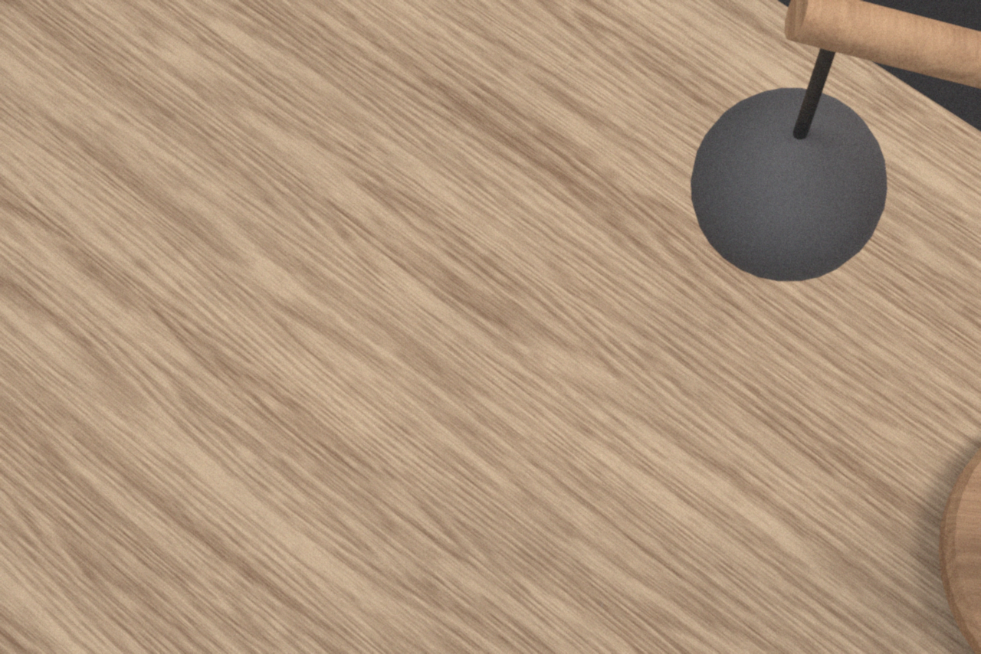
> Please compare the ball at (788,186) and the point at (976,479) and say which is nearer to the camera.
the ball at (788,186)
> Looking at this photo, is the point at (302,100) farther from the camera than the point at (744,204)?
yep
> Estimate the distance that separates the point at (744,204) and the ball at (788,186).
0.010 meters
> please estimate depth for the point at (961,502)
0.597 meters
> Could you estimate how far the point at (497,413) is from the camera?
0.625 meters
